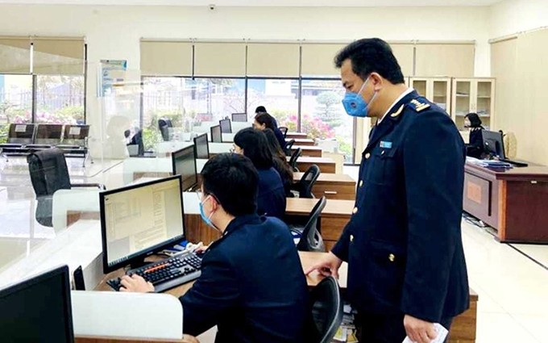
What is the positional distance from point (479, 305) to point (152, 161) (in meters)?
2.97

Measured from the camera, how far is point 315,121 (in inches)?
432

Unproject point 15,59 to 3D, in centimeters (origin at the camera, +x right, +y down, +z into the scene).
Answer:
(-398, -173, 758)

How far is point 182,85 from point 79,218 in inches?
246

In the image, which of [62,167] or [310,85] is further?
[310,85]

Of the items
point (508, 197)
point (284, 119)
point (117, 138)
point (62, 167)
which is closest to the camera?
point (62, 167)

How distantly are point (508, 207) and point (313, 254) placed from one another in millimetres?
3624

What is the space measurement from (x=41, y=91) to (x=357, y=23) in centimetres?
629

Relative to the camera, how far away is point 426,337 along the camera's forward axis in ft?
4.85

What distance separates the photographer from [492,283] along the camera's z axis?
13.6 feet

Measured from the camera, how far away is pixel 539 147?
7023mm

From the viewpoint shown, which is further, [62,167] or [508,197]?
[508,197]

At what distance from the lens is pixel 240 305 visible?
1506 millimetres

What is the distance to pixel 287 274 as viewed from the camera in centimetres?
157

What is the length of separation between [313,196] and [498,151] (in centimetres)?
278

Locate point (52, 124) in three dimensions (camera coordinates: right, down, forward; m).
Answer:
(-4.43, -0.94, 9.84)

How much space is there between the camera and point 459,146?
1.53 m

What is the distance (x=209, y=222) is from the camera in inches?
72.2

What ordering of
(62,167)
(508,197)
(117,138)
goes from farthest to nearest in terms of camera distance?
(117,138), (508,197), (62,167)

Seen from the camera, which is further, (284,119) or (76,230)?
(284,119)

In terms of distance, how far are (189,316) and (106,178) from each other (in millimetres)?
5013

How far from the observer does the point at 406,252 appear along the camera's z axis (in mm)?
1552

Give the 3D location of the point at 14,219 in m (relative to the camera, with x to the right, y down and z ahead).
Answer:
(-2.30, 0.43, 4.36)
